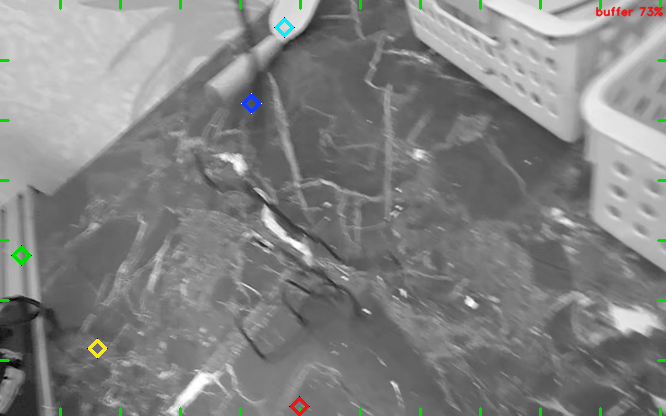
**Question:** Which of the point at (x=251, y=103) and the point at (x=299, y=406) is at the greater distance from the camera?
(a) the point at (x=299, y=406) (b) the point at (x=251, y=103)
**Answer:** b

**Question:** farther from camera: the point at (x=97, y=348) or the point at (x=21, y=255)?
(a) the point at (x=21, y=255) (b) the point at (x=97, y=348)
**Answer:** a

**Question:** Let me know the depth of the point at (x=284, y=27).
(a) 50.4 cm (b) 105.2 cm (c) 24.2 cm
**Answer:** a

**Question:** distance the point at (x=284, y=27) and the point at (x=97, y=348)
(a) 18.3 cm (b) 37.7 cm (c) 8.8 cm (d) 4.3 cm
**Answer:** b

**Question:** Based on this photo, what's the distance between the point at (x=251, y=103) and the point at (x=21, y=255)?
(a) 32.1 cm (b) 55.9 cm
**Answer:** a

